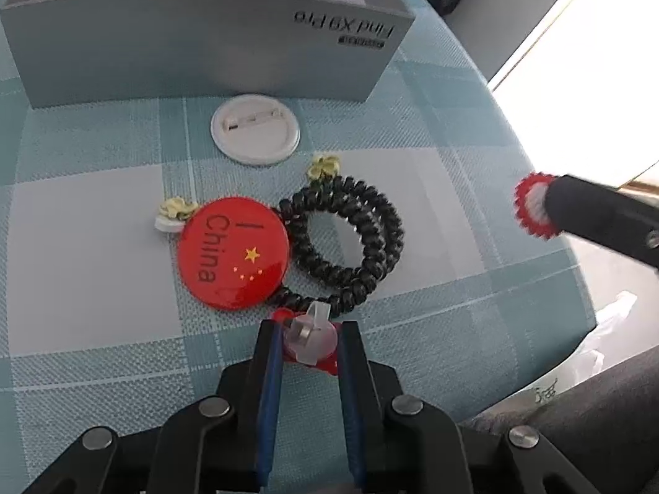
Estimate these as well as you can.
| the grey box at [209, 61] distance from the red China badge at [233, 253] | 8.8 cm |
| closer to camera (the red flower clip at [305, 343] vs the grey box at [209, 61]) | the red flower clip |
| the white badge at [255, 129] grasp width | 4.2 cm |
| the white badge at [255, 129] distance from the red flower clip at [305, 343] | 10.2 cm |
